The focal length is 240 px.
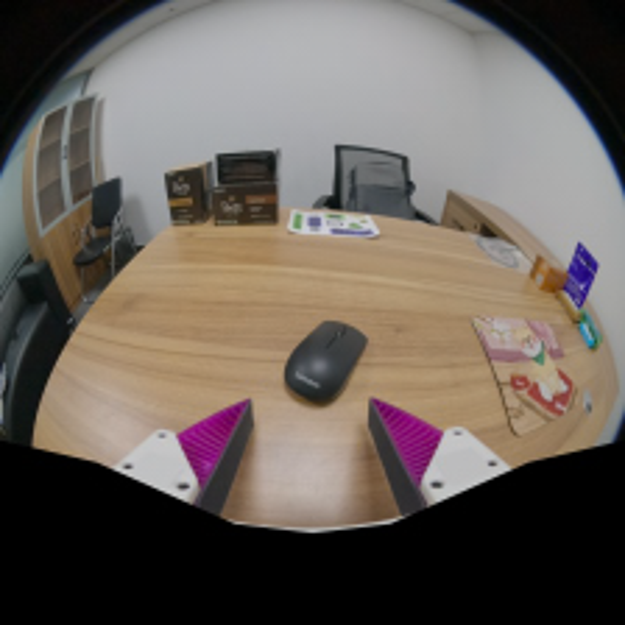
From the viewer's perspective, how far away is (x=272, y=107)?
114.4cm

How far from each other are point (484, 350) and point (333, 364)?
0.228 metres

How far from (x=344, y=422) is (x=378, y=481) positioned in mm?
66

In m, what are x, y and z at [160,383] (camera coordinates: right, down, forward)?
(-0.165, 0.078, 0.218)

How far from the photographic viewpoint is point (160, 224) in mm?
1688

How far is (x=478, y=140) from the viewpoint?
1.121m

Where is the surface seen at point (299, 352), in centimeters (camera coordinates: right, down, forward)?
(-1.3, 4.0, 23.3)

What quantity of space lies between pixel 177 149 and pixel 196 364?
1852 millimetres

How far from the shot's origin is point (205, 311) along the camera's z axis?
305 mm

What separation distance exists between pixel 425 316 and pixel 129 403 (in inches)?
15.44

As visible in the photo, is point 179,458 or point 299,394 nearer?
point 179,458

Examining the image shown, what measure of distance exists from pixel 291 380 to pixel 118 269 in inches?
87.05

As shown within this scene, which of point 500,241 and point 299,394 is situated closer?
point 299,394

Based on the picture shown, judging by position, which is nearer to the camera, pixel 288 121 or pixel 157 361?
pixel 157 361

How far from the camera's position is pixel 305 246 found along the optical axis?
0.443 meters

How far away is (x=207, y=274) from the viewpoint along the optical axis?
1.197 feet

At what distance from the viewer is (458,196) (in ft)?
3.508

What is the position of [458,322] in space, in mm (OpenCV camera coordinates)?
(218, 16, 318)

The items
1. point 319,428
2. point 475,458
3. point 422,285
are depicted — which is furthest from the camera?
point 422,285

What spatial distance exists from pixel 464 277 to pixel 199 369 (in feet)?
1.559

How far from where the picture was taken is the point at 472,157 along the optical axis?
1231 mm

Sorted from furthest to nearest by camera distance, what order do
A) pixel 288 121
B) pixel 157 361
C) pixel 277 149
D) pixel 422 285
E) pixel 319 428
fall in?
1. pixel 288 121
2. pixel 277 149
3. pixel 422 285
4. pixel 157 361
5. pixel 319 428

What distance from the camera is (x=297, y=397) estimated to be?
0.743 feet
